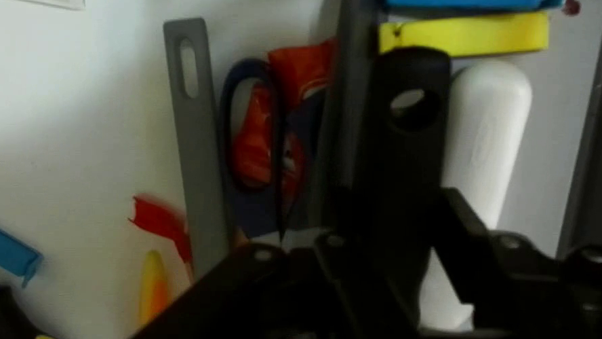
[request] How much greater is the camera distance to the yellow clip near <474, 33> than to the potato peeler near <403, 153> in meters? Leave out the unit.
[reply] 0.031
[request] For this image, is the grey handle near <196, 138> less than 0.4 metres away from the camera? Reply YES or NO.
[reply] YES
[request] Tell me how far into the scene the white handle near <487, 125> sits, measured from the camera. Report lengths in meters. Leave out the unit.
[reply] 0.185
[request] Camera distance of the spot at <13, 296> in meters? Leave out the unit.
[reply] 0.281
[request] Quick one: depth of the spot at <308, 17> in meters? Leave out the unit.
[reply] 0.216
